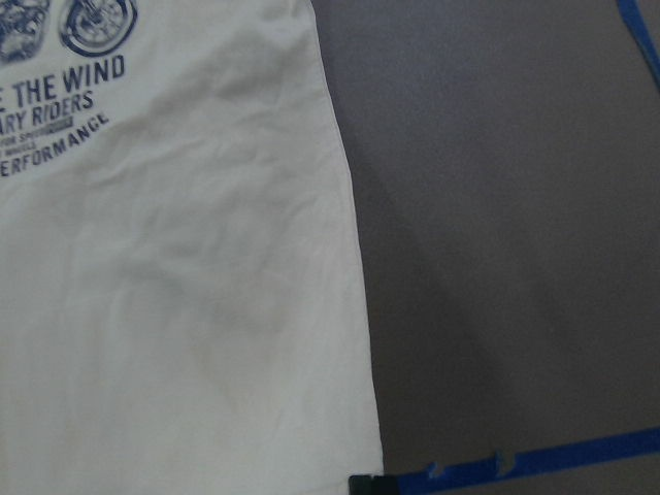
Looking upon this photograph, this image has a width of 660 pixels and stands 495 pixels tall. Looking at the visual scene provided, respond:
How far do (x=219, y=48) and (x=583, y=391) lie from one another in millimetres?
267

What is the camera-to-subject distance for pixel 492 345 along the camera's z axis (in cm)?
22.8

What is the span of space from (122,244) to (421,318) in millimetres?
166

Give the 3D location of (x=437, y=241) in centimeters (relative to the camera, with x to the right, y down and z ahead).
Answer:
(5.4, -0.2, 24.3)

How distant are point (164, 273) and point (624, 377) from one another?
23.1cm

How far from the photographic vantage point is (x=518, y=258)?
236 mm

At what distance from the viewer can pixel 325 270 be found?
246 mm

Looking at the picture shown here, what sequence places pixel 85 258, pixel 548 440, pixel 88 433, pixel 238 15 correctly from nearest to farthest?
pixel 548 440
pixel 88 433
pixel 85 258
pixel 238 15

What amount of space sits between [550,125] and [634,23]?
2.97 inches

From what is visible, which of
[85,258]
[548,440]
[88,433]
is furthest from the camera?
[85,258]

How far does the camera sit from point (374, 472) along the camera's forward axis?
211mm

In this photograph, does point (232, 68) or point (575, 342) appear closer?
point (575, 342)

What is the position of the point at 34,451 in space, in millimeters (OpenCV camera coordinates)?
(-151, 104, 241)

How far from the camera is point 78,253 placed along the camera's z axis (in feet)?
0.86

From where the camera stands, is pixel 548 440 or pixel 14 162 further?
pixel 14 162

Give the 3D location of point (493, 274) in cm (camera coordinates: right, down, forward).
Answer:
(8.0, 1.4, 23.5)

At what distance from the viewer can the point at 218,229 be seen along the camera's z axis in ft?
0.85

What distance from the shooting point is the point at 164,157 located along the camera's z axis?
27.2 cm

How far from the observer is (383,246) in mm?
246

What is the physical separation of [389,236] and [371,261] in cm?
1.6

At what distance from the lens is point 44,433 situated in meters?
0.24

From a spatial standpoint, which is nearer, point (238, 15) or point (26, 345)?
point (26, 345)

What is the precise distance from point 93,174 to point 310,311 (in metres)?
0.15
